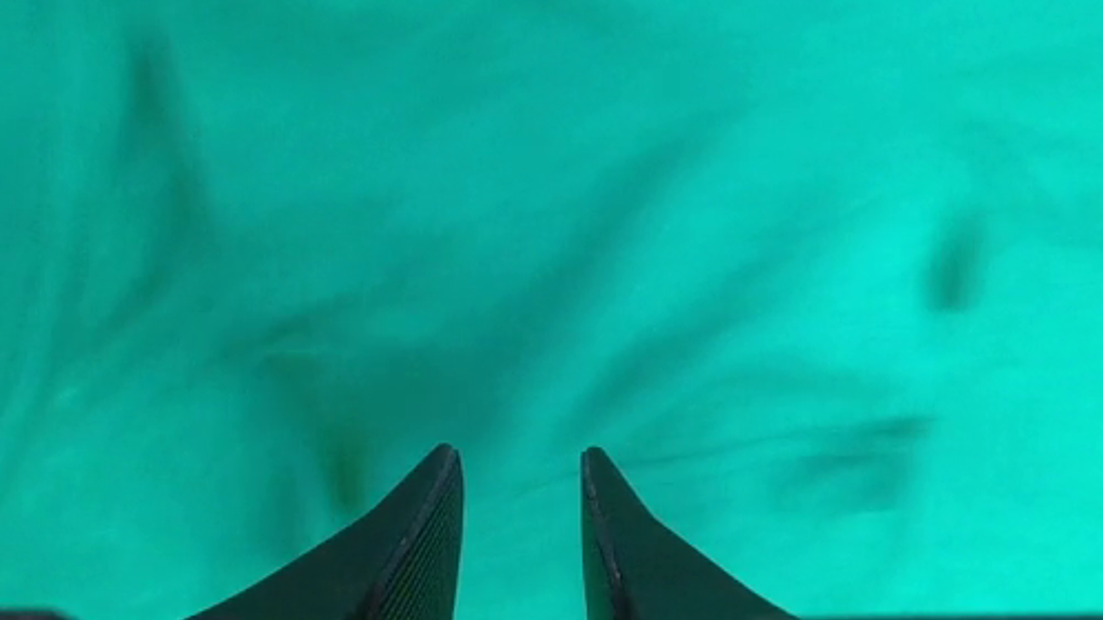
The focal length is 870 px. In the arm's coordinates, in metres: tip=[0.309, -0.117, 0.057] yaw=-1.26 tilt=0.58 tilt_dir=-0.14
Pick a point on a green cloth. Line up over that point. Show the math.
Green cloth: at (796, 162)
Going straight down, the gripper lands at: (471, 383)
Error right in the picture ≈ 0.070 m
Error up in the picture ≈ 0.045 m
Picture right, in the arm's axes = (cos(yaw), sin(yaw)) = (cos(-1.26), sin(-1.26)) = (0.306, -0.952)
Picture up, in the arm's axes = (-sin(yaw), cos(yaw)) = (0.952, 0.306)
Move = error right · picture right + error up · picture up = 0.070 · (0.306, -0.952) + 0.045 · (0.952, 0.306) = (0.064, -0.053) m
New position = tip + move = (0.309, -0.117) + (0.064, -0.053) = (0.373, -0.170) m
Length of the move = √(0.064² + (-0.053)²) = 0.083 m
Lined up already (within 0.02 m)? 0.083 ≥ 0.02, so no
